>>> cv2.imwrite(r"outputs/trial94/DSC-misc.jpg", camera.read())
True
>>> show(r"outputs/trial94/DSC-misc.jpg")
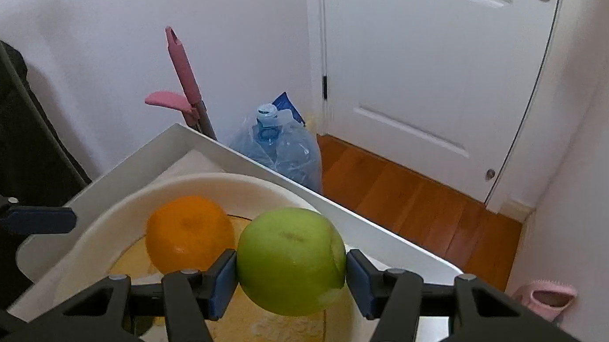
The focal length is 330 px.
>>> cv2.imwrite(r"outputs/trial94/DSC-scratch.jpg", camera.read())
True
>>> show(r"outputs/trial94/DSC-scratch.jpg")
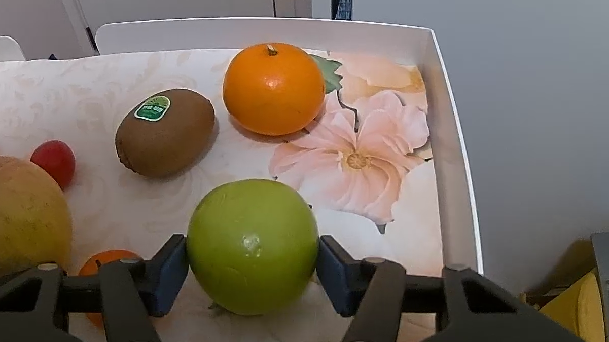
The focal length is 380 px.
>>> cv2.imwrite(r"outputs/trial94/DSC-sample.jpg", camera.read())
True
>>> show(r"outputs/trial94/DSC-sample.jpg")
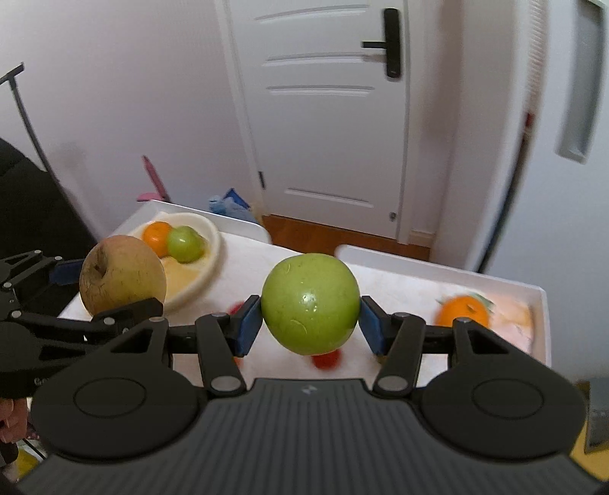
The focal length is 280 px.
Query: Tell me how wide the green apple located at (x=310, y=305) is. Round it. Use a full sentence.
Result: The physical width of the green apple located at (x=310, y=305) comes out to 0.05 m.
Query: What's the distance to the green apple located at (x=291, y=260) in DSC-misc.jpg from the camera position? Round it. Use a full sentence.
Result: The camera sees the green apple located at (x=291, y=260) in DSC-misc.jpg at a depth of 0.12 m.
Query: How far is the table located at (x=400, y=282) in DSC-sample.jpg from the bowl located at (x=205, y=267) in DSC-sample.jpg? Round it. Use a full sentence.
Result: The distance from the table located at (x=400, y=282) in DSC-sample.jpg to the bowl located at (x=205, y=267) in DSC-sample.jpg is 0.25 m.
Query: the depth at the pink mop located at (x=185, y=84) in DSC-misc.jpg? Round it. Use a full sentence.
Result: The distance between the lens and the pink mop located at (x=185, y=84) in DSC-misc.jpg is 0.42 m.
